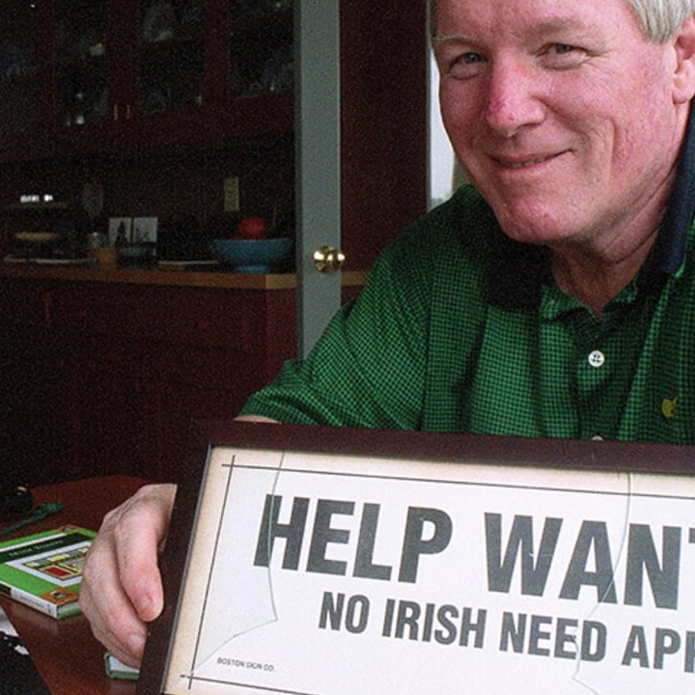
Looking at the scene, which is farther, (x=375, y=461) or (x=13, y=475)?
(x=13, y=475)

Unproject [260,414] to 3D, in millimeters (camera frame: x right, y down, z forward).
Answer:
(-87, 66, 1072)

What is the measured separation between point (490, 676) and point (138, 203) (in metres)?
4.16

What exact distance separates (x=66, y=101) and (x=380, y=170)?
1863mm

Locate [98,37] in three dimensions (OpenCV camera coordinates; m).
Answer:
(-0.98, -1.22, 4.16)

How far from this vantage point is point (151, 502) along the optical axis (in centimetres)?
75

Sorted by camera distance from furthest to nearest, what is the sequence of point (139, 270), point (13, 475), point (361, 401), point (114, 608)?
point (13, 475)
point (139, 270)
point (361, 401)
point (114, 608)

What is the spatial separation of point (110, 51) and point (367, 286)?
10.1 ft

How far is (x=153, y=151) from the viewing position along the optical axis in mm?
4239

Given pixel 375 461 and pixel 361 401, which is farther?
pixel 361 401

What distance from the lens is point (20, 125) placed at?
4625 mm

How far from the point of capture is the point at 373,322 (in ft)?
3.81

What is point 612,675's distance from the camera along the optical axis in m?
0.56

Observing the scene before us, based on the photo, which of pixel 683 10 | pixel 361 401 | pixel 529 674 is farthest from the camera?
pixel 361 401

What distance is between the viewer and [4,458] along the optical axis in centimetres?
408

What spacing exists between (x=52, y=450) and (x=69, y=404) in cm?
21

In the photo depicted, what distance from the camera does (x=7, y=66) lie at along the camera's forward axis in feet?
15.3

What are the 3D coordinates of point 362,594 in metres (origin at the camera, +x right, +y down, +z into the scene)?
(0.01, 0.14, 0.63)

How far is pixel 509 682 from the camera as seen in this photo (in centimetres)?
58

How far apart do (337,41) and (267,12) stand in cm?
95

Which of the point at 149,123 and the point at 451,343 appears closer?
the point at 451,343

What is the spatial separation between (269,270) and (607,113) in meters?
2.23

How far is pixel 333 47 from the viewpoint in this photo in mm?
2564
